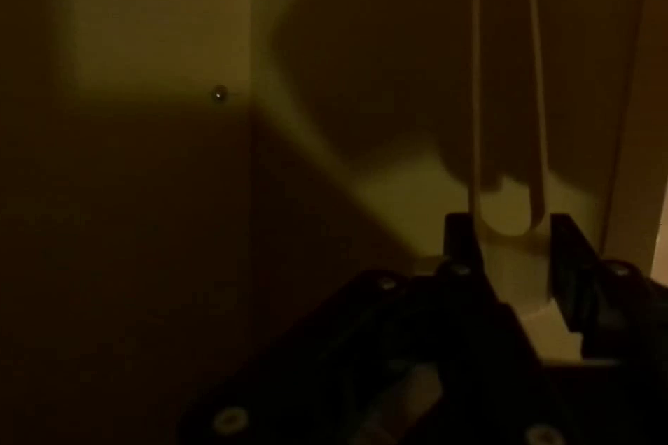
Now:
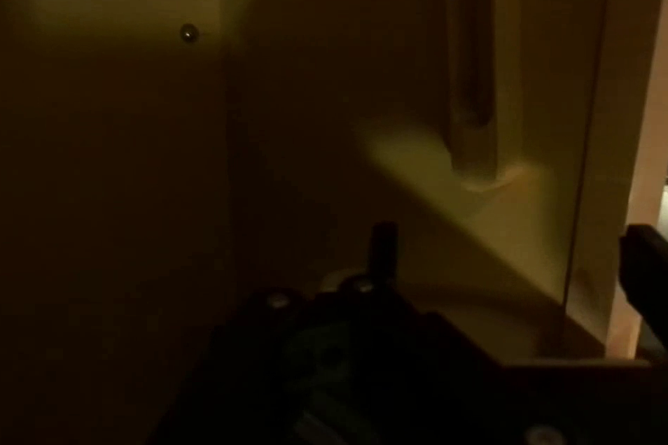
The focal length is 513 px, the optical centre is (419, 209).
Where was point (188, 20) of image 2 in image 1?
[220, 82]
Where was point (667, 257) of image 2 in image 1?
on the gripper
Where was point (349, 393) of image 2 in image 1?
on the gripper
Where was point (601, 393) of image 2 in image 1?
on the gripper
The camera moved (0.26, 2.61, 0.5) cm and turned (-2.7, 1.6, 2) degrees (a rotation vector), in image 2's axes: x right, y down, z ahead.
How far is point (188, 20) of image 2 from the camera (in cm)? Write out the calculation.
Match in image 1: (220, 82)
Lens distortion: small
Without the rotation = (220, 82) rotated by (2.7, -1.6, -2) degrees = (196, 62)
Shift in y = 62 - 20 = 42 px
Pixels from centre = 62 - 209 = -147 px
Depth = (focal length * move down - pixels from centre * move ahead) / shift = (513 * 2.61 - (-147) * 0.5) / 42 = (1338.93 - (-73.5)) / 42 = 1412.43 / 42 = 33.6 cm
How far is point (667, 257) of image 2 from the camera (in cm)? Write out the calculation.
Match in image 1: it moves with the camera, so can't triangulate
Estimated depth ≈ 14.0 cm
